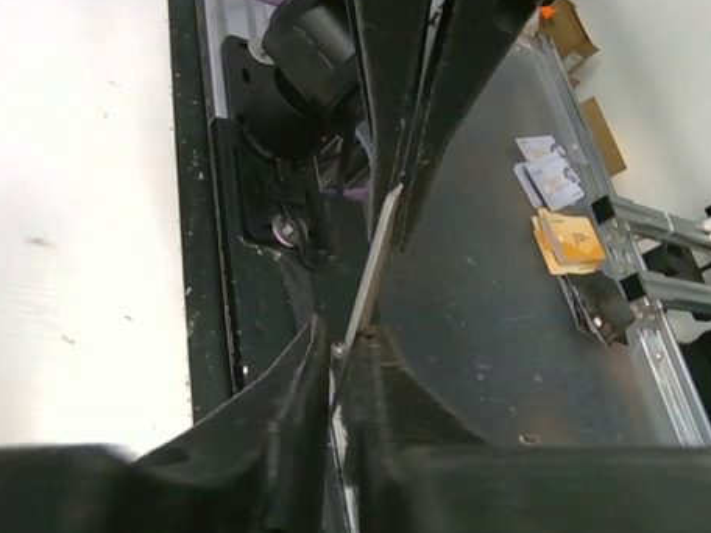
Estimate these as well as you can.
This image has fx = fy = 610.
Operator: What's the depth of the point at <434, 236> in this frame?
a. 1014 millimetres
b. 573 millimetres
c. 324 millimetres
Robot: b. 573 millimetres
Operator: What's the straight distance from the point at <61, 117> over to the point at <485, 321>?
a. 658 millimetres
b. 380 millimetres
Robot: b. 380 millimetres
Operator: distance from camera to the point at <89, 427>?
a. 329 millimetres
b. 216 millimetres
c. 761 millimetres
d. 500 millimetres
Robot: a. 329 millimetres
Operator: How far into the scene is the point at <668, 133>, counting from the camera?
a. 497 millimetres
b. 1092 millimetres
c. 2402 millimetres
d. 5282 millimetres
Robot: c. 2402 millimetres
Operator: Which has the larger distance to the camera, the point at <61, 117> or the point at <485, 321>?
a. the point at <61, 117>
b. the point at <485, 321>
Robot: b. the point at <485, 321>
Operator: Give the depth of the point at <245, 314> relative to the camera.
a. 416 millimetres
b. 267 millimetres
Robot: a. 416 millimetres
Operator: What distance is the point at <315, 111> from the camera at?
a. 936 millimetres
b. 204 millimetres
c. 2005 millimetres
d. 437 millimetres
Robot: d. 437 millimetres
Operator: What's the straight distance from the point at <668, 133> over to the point at <245, 314>?
a. 2457 millimetres
b. 1273 millimetres
c. 660 millimetres
d. 342 millimetres
Robot: a. 2457 millimetres
